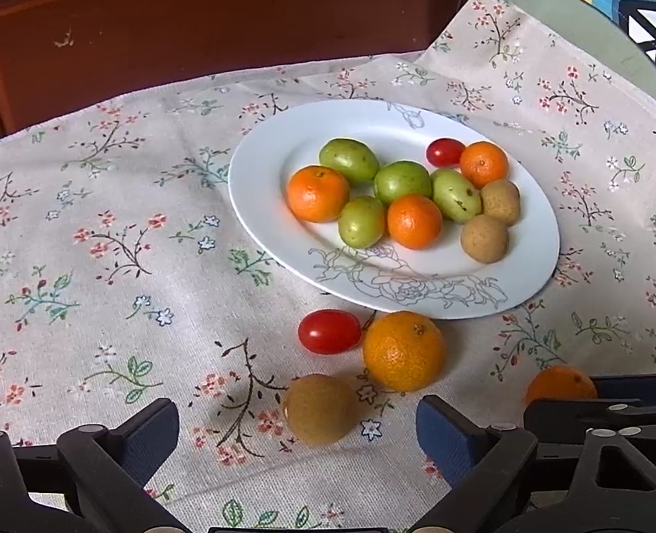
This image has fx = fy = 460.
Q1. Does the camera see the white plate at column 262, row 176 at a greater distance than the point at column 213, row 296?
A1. yes

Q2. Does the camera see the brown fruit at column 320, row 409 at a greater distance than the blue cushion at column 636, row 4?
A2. no

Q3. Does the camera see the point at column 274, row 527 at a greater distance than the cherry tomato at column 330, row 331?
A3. no

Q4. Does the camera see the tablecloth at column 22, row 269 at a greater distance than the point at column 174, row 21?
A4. no

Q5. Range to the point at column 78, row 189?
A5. approximately 255 mm

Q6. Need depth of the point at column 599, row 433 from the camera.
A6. approximately 90 mm

